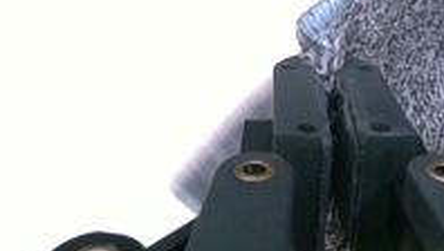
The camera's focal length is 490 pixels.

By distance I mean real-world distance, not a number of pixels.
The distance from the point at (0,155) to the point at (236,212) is 10.9 in.
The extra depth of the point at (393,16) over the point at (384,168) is 2.1 in.
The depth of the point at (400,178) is 3.1 in.
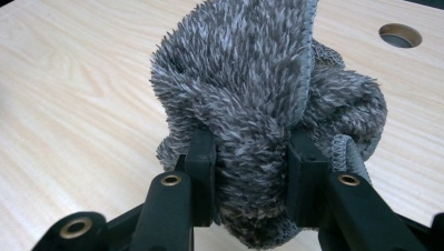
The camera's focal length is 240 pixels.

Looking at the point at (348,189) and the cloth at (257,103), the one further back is the cloth at (257,103).
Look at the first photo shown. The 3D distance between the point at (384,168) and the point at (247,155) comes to 0.9 in.
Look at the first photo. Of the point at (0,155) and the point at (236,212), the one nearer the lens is the point at (236,212).
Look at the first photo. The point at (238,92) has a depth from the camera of 11.9 in.
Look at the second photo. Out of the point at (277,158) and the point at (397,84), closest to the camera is the point at (277,158).
